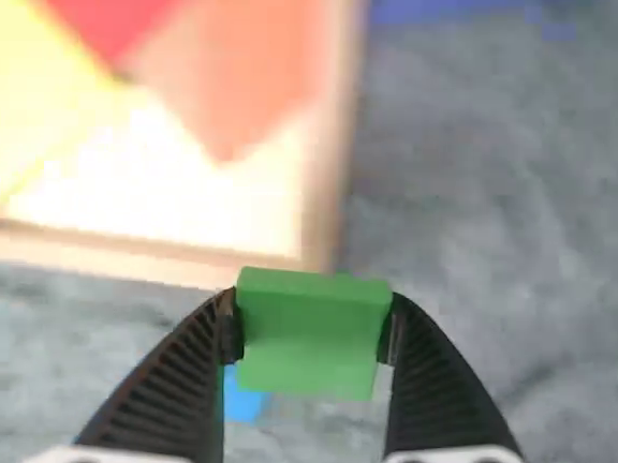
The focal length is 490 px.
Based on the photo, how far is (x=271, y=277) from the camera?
0.121 meters

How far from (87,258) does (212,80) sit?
0.072m

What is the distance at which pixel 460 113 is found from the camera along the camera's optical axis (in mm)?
142

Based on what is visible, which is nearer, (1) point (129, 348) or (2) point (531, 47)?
(2) point (531, 47)

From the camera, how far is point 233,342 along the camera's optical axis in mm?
112

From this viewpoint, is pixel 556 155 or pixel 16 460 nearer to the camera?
pixel 556 155

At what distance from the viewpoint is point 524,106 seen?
0.141m

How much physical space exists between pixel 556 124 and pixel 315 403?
0.412 feet

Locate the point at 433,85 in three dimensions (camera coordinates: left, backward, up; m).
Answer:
(-0.036, -0.139, 0.042)

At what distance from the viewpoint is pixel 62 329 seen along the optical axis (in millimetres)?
175

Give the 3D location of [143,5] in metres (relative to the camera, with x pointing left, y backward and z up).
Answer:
(0.044, -0.129, 0.060)

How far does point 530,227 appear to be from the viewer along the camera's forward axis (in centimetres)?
15.5

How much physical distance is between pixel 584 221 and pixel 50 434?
0.209m

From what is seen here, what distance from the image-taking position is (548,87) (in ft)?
0.455

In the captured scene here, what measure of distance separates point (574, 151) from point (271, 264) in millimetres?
99

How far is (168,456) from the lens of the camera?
77 millimetres

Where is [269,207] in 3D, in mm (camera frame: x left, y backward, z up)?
(12, -151, 7)

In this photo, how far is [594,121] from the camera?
142 millimetres

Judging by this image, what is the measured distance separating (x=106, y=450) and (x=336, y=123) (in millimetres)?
99

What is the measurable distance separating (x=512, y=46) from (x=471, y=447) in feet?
0.351
